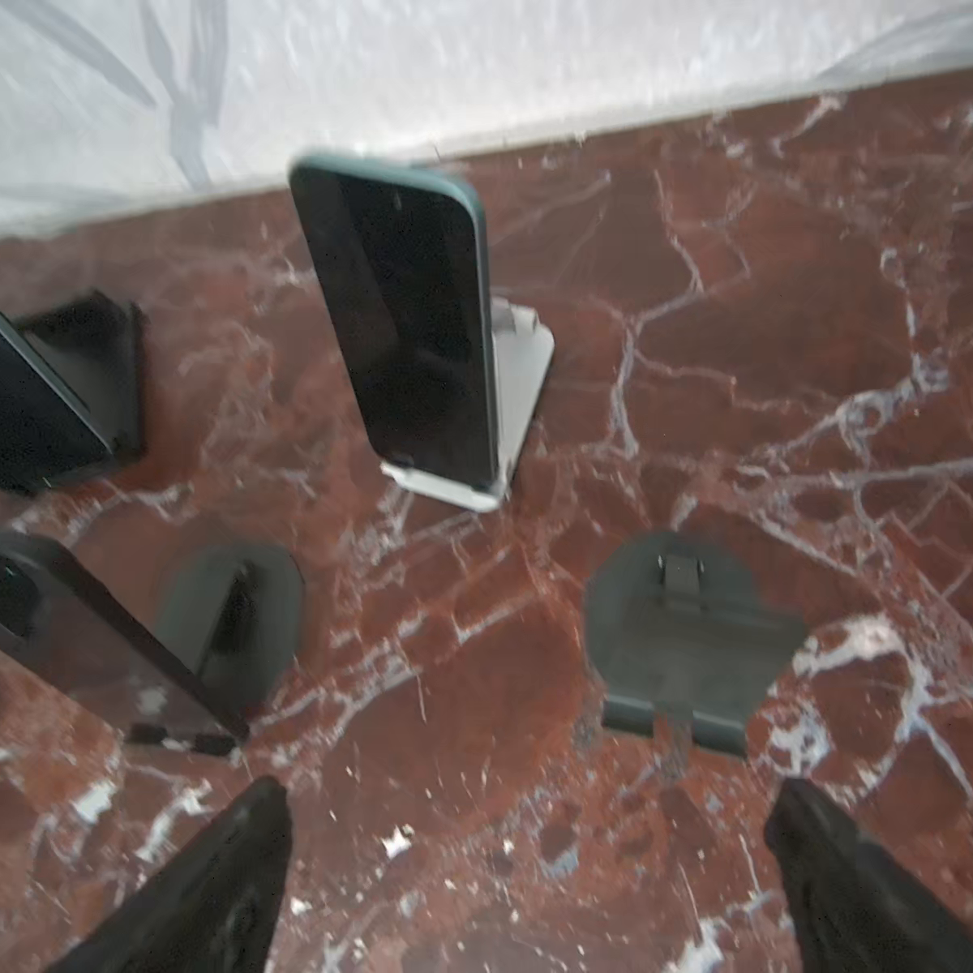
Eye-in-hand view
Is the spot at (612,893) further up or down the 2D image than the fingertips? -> down
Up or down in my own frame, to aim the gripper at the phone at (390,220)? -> up
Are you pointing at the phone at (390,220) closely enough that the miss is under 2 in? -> nope
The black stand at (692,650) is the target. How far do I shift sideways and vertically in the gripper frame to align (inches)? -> 2.4 in right; 1.9 in down
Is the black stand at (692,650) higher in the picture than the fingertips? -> yep
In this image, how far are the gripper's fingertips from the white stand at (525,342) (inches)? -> roughly 10.2 in
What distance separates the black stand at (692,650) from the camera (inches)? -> roughly 7.6 in
